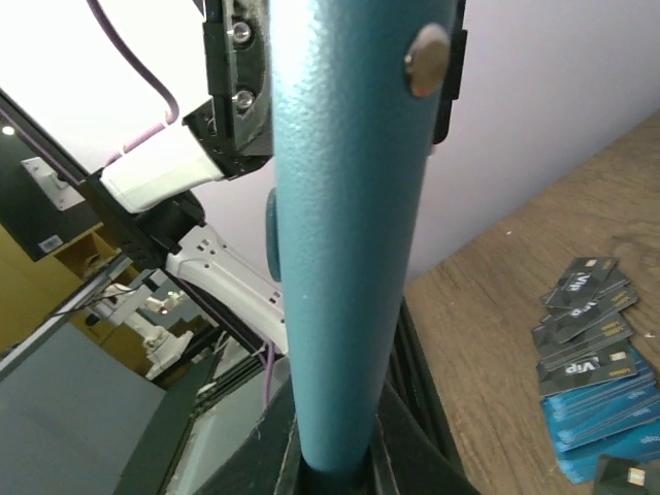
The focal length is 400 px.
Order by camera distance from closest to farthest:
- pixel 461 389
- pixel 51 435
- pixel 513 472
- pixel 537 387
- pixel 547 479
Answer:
pixel 547 479
pixel 513 472
pixel 537 387
pixel 461 389
pixel 51 435

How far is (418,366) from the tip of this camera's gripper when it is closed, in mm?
497

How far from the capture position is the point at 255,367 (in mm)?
924

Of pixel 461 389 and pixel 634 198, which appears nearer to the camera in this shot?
pixel 461 389

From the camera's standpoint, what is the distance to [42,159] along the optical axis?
0.695 metres

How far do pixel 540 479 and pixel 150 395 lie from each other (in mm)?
1201

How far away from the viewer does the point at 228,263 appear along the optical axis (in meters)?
0.478

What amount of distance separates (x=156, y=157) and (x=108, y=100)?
42.3 centimetres

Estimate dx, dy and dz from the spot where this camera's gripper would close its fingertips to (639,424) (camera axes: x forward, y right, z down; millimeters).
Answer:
(221, 246, 106)

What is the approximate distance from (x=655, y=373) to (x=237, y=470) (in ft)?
1.379

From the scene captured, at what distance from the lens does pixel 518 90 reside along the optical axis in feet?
2.228

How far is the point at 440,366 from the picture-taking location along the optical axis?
528mm

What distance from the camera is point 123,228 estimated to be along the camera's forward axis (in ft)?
1.421

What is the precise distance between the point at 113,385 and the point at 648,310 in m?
1.279

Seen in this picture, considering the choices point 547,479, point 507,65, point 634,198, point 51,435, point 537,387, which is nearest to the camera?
point 547,479

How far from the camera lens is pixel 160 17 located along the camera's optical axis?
619 mm

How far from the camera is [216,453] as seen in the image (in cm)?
75.6

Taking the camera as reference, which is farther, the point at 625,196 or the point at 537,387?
the point at 625,196

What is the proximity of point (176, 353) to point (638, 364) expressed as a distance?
1.288 m

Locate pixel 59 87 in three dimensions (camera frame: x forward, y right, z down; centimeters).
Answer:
(67.0, -45.3, -27.0)

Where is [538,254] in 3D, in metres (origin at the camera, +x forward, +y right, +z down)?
(0.563, 0.297, 0.010)

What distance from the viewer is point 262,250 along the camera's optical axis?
785 millimetres

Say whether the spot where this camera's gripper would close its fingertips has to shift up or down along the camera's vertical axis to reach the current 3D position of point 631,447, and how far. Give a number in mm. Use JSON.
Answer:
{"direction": "down", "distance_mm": 122}

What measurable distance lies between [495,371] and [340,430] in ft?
1.519

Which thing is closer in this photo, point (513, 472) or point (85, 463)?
point (513, 472)

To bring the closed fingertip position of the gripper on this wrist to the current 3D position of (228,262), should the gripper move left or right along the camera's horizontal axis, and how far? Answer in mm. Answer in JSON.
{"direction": "left", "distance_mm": 120}

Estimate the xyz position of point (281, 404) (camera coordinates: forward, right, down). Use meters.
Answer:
(0.073, -0.009, 0.029)
